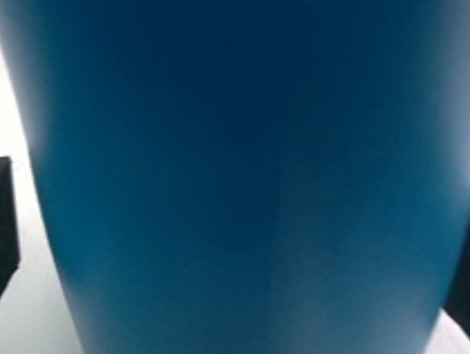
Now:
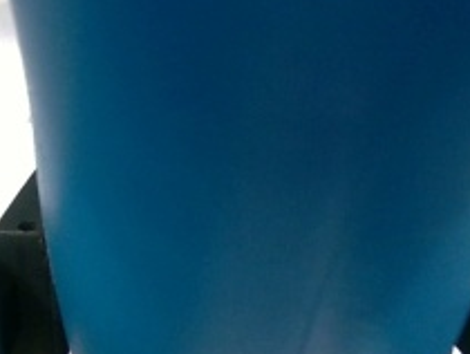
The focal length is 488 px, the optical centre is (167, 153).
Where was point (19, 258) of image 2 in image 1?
on the gripper
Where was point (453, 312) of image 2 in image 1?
on the gripper
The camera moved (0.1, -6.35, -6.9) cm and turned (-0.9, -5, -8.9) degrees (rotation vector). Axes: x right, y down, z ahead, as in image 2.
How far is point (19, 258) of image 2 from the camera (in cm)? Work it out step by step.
In image 1: it moves with the camera, so can't triangulate
Estimated depth ≈ 7.8 cm
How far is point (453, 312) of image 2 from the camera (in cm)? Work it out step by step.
In image 1: it moves with the camera, so can't triangulate
Estimated depth ≈ 6.4 cm
